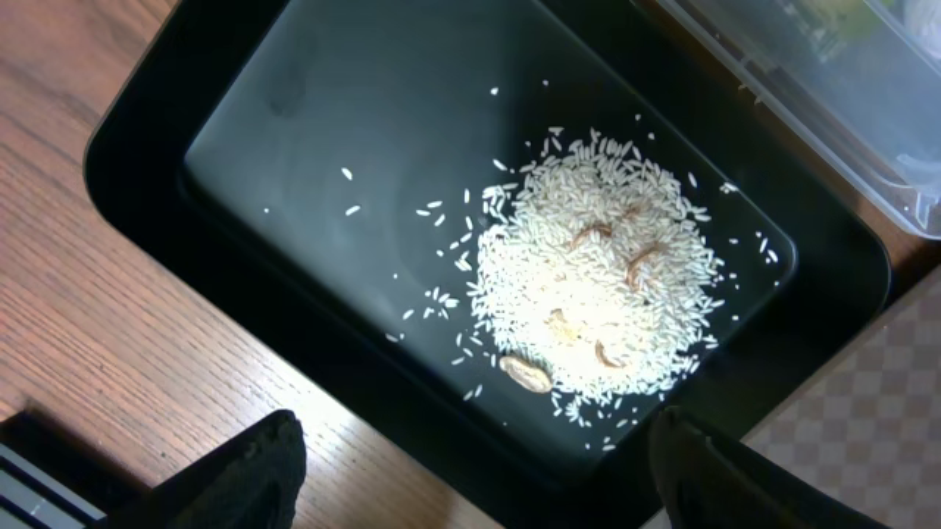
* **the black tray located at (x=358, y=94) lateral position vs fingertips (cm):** 5.0 to the left
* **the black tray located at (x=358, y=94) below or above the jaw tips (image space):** above
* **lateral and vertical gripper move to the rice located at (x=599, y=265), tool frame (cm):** 5.6 to the right, 2.1 down
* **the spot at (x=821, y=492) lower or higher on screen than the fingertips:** lower
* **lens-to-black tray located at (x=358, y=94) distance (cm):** 20.7
